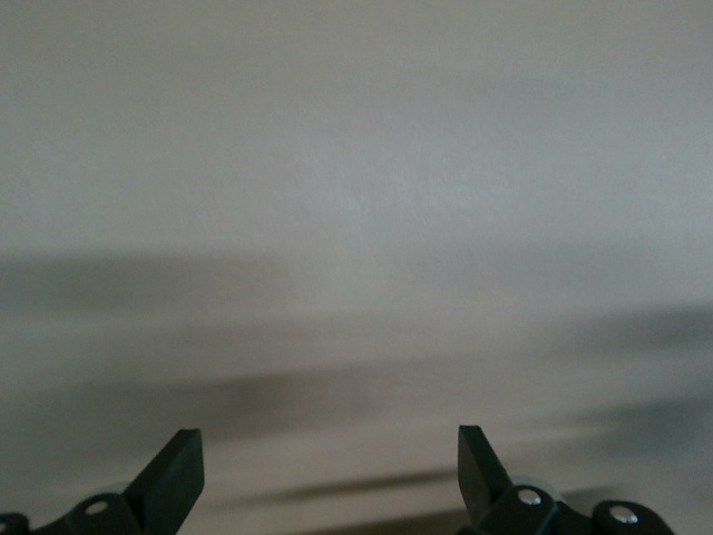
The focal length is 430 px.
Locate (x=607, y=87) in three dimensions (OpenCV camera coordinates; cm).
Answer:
(16.5, -12.3, 28.6)

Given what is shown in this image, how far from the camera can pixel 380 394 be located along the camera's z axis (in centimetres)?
27.0

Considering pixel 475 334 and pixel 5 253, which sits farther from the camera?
pixel 475 334

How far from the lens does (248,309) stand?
24.6cm

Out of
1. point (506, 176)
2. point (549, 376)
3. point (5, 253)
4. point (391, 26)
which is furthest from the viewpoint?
point (549, 376)

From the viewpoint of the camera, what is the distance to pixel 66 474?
0.232 metres

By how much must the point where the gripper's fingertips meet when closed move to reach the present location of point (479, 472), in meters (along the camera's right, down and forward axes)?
(0.044, -0.006, -0.044)

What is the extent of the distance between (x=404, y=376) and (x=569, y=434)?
0.447ft

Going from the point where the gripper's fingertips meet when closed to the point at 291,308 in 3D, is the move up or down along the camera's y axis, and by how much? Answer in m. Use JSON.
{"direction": "up", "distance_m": 0.041}

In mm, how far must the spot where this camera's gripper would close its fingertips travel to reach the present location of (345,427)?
108

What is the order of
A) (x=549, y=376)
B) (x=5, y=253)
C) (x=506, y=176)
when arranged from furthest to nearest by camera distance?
(x=549, y=376), (x=506, y=176), (x=5, y=253)

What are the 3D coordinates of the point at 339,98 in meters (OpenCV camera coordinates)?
(-0.012, -0.099, 0.245)

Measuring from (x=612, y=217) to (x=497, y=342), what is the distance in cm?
11.9

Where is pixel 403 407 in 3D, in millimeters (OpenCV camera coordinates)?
(28, 86, 275)

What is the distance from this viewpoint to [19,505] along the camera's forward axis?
0.748 feet

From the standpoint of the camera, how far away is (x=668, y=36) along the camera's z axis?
292 millimetres

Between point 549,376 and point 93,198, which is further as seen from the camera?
point 549,376

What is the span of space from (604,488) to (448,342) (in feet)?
0.577

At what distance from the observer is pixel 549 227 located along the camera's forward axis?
28.6 cm

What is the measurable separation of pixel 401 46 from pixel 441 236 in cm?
11.5

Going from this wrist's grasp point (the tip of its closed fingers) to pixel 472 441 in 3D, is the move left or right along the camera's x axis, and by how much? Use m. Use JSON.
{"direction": "right", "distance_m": 0.046}

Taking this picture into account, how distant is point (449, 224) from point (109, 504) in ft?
0.721

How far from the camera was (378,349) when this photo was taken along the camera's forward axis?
0.875ft

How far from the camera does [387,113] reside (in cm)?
25.3

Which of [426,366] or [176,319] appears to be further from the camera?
[426,366]

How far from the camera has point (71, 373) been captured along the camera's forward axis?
0.227m

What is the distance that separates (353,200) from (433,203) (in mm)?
50
